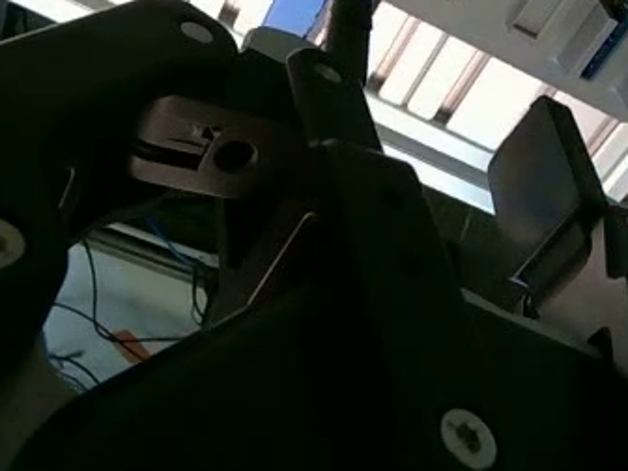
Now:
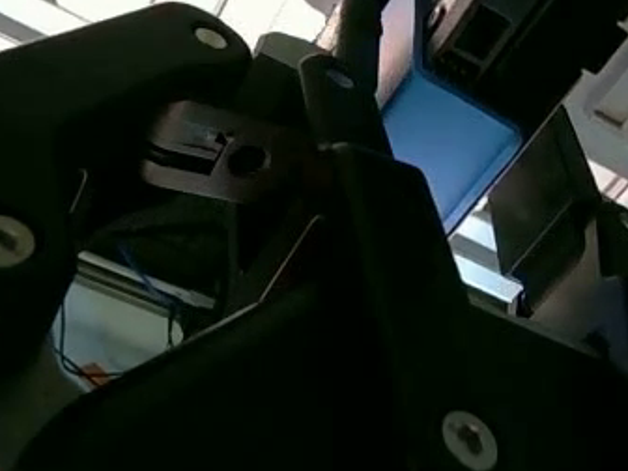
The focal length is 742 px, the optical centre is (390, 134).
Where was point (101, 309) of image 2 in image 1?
[129, 276]
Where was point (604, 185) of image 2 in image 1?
[534, 93]
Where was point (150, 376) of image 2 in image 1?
on the gripper
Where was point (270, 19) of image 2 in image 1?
out of view
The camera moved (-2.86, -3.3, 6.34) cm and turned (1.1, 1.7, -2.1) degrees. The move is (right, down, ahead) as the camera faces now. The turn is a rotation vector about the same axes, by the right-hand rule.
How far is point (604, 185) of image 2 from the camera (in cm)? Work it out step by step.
Match in image 1: (534, 93)
Lens distortion: small
Without the rotation = (534, 93) rotated by (-1.1, -1.7, 2.1) degrees = (512, 112)
Disparity in x = 512 − 604 = -92 px
Pixels from centre = 512 − 390 = 122 px
Depth = (focal length × move right − pixels from centre × move ahead) / disparity = (742 × (-2.86) − 122 × 6.34) / (-92) = (-2122.12 − 773.48) / (-92) = -2895.6 / (-92) = 31.5 cm
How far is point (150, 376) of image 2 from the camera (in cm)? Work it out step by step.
Match in image 1: it moves with the camera, so can't triangulate
Depth by eye ≈ 6.4 cm
